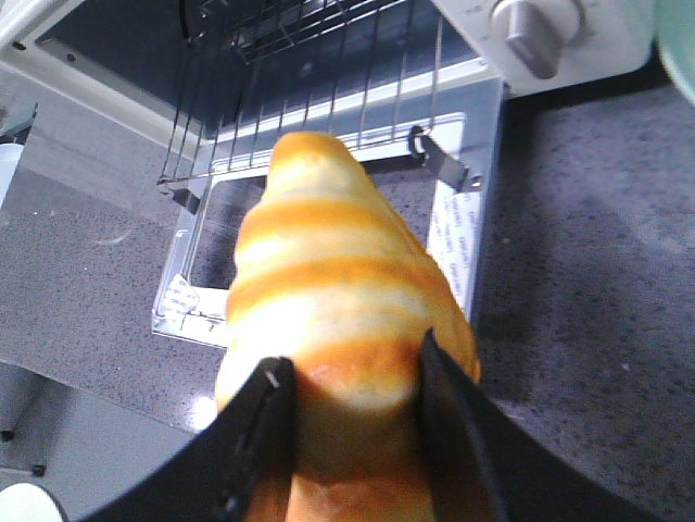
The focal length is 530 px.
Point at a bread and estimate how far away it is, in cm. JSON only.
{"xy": [339, 293], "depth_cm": 10.2}
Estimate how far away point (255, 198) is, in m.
0.42
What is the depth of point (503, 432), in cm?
7.4
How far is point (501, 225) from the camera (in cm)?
29.1
